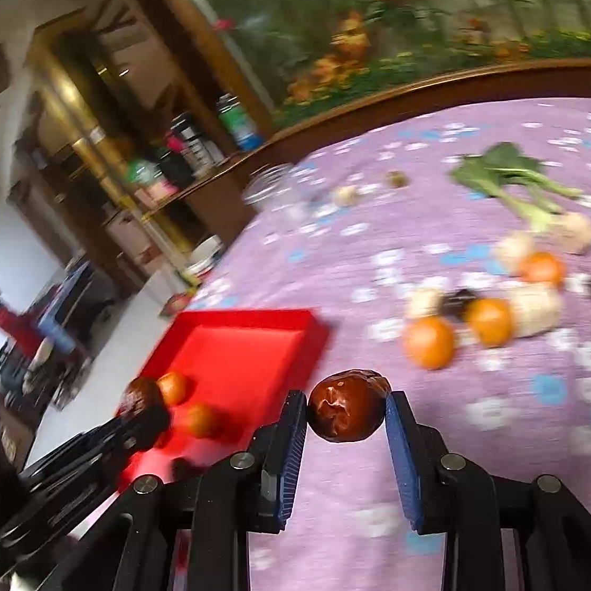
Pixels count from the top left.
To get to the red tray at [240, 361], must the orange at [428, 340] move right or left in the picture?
left

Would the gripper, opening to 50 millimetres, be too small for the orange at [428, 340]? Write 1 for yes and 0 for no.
0

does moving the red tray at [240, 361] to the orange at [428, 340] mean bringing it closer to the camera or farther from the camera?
closer

